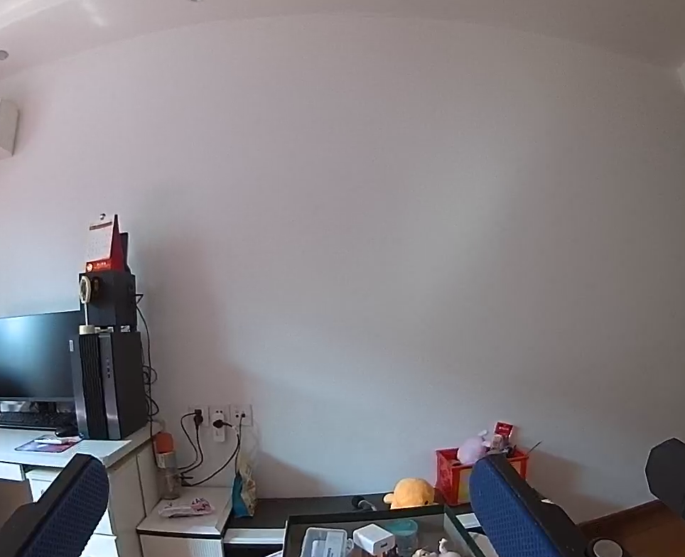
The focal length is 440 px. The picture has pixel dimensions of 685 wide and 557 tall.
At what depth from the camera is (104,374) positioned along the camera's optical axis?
4.104 ft

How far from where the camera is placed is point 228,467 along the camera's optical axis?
1.540 m

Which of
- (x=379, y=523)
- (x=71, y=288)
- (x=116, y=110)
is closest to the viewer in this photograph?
(x=379, y=523)

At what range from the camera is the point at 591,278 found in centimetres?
179.9

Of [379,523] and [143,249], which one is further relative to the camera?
[143,249]

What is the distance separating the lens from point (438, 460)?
63.56 inches

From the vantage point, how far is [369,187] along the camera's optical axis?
1765 mm

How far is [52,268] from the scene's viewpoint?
161.6 centimetres

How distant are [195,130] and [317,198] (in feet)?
2.021

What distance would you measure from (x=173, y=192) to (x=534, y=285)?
61.57 inches

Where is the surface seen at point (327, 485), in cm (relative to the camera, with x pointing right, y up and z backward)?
(-4.6, -80.8, -158.3)

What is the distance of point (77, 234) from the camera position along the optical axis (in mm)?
1646

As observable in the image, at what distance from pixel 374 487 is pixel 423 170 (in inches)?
51.38

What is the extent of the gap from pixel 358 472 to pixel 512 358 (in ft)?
2.578

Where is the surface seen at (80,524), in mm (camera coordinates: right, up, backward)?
(-61, -58, -78)

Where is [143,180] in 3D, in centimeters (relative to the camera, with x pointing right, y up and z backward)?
(-82.8, 43.6, -169.9)

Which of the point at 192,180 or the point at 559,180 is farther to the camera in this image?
the point at 559,180

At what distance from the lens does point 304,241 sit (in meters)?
1.710

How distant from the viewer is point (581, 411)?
67.35 inches

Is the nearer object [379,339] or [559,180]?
[379,339]

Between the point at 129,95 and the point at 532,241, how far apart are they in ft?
6.323

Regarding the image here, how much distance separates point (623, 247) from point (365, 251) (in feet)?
4.297

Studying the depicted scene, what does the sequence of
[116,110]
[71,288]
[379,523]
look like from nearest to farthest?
[379,523] < [71,288] < [116,110]
